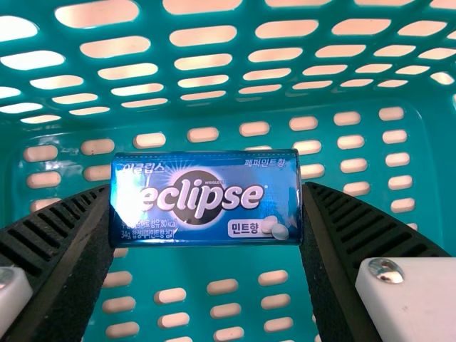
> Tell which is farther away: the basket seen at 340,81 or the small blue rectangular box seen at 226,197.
the basket
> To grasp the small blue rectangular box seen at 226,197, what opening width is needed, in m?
roughly 0.035 meters
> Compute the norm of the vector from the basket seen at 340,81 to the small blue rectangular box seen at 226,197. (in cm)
roughly 11.8 centimeters
